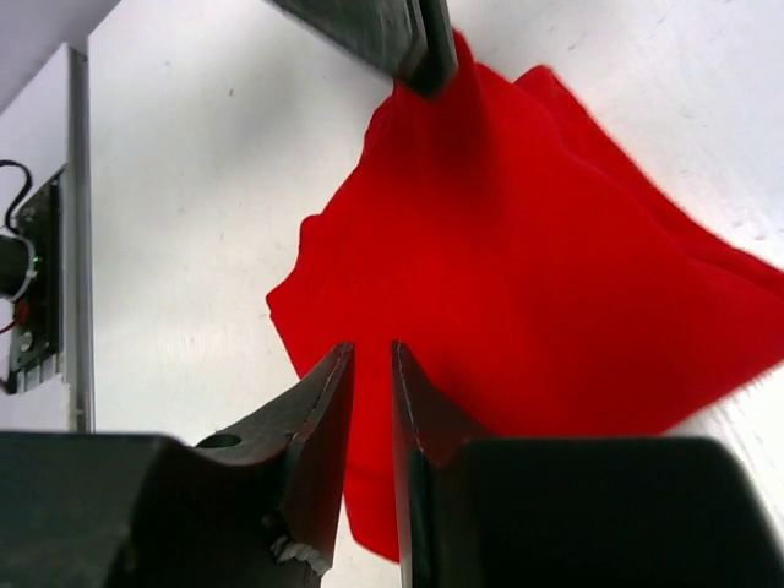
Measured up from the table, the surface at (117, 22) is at 0.0 cm.
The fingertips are 10.3 cm off the table.
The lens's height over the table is 22.7 cm.
